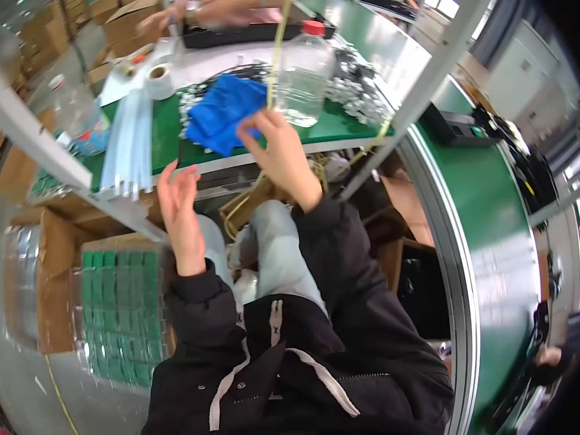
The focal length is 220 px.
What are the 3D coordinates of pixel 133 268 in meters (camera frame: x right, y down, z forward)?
(-0.610, 0.208, 0.707)

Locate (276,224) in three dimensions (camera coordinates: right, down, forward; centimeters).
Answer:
(-3.5, 1.8, 58.6)

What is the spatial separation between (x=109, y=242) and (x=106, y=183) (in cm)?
59.7

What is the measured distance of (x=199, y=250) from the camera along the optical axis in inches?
11.35

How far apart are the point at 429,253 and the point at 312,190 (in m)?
0.634

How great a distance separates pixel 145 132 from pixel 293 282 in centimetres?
49.1

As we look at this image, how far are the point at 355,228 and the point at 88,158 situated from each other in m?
0.581

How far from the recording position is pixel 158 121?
16.01 inches

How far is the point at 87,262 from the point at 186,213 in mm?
885

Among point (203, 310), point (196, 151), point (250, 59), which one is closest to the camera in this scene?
point (203, 310)

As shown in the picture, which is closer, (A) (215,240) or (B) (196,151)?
(B) (196,151)

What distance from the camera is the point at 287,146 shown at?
27.9 centimetres

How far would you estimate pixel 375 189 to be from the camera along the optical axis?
1276 millimetres

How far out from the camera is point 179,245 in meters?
0.258

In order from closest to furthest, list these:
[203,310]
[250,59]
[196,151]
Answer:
1. [203,310]
2. [196,151]
3. [250,59]

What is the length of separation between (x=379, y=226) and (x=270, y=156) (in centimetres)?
91.9

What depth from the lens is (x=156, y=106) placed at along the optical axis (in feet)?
1.383

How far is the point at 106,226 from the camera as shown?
100.7cm

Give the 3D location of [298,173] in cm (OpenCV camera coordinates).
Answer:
(1.2, -5.8, 29.3)

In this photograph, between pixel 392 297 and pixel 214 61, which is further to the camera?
pixel 214 61

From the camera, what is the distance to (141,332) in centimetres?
62.1

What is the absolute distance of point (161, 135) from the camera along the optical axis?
0.393 meters
